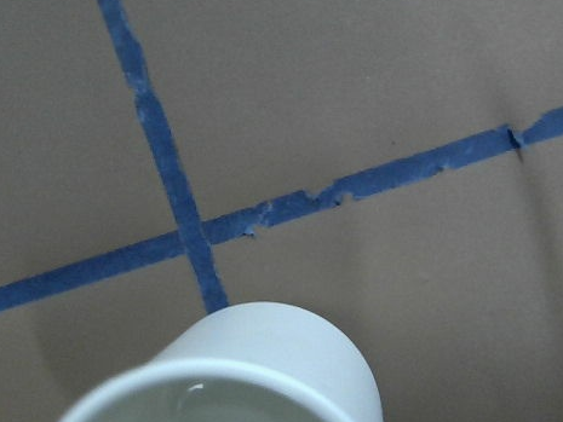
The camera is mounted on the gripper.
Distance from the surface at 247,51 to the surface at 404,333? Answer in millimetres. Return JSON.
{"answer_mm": 122}
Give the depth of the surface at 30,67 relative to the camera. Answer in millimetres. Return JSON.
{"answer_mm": 223}
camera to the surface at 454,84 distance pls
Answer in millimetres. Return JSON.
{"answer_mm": 200}
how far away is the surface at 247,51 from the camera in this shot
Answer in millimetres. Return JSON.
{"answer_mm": 210}
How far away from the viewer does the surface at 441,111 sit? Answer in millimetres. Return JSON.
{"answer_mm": 201}
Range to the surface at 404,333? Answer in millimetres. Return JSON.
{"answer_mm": 211}
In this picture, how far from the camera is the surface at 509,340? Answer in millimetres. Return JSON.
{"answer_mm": 205}
